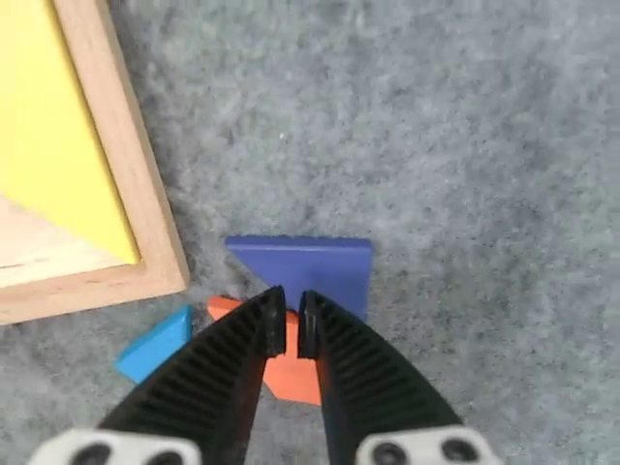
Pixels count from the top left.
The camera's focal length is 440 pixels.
Which is closer: point <190, 354>, the light blue triangle near <154, 341>?
Point <190, 354>.
which is deeper point <588, 80> or point <186, 398>
Point <588, 80>.
Note to self: check how much farther point <604, 435> is from the camera than point <434, 433>.
Around 0.129m.
So how far away from us is point <185, 219> in this picture?
Around 0.140m.
How far does point <307, 440> lie from the point of view of this shot?
Around 0.184m.
What's the spatial distance between point <588, 80> and the light blue triangle near <154, 341>?
Around 0.164m.
